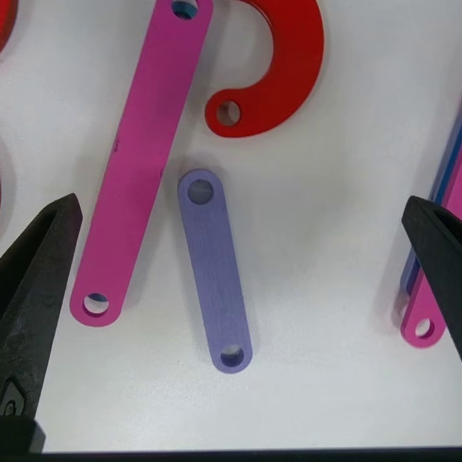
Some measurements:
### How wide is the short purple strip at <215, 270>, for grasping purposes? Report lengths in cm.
1.8

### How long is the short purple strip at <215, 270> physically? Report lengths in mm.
87

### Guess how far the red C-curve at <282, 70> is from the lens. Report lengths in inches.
6.1

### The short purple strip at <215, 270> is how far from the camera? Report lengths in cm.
16.7

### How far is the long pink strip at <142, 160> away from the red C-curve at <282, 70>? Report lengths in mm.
63

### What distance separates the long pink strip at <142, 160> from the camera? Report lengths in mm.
153

